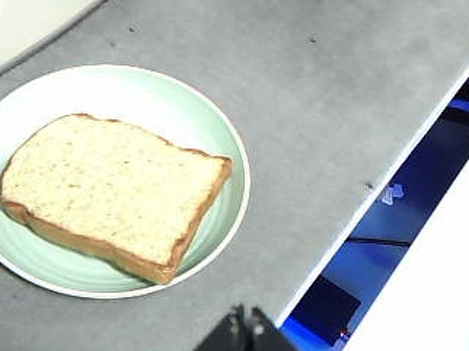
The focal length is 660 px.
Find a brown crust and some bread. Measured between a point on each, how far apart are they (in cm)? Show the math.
Brown crust: pixel (155, 271), depth ≈ 42.6 cm
Bread: pixel (104, 188), depth ≈ 45.9 cm
Offset in the image plane ≈ 6.7 cm
Depth offset = 45.9 - 42.6 = 3.3 cm
Distance = √(offset in the image plane² + depth offset²) = √(6.7² + 3.3²) = 7.5 cm
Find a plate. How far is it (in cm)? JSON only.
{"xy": [155, 101], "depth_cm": 52.3}
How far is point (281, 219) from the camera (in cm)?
49.6
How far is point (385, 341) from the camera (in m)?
0.46
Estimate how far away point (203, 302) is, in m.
0.45
